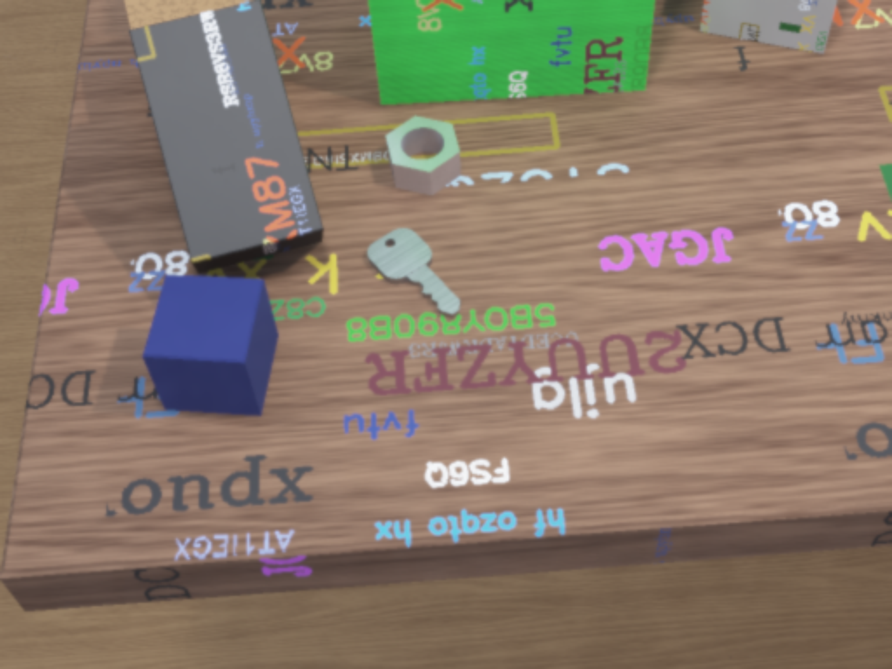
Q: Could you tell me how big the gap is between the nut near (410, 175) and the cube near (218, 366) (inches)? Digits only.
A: 3.1
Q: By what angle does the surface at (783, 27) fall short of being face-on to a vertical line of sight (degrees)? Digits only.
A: 90
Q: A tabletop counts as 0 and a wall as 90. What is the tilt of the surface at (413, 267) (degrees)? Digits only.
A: 4
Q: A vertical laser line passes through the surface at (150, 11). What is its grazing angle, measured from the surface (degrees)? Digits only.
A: 90
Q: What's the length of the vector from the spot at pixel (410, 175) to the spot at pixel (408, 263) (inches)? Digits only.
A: 1.5
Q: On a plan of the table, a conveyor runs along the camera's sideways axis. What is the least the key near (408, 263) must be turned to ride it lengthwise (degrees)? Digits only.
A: 53
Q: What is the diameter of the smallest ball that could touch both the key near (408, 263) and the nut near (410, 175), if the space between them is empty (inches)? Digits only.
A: 0.8
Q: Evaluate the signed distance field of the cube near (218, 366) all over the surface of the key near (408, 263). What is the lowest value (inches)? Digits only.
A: 1.7
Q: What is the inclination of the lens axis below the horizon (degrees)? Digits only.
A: 55
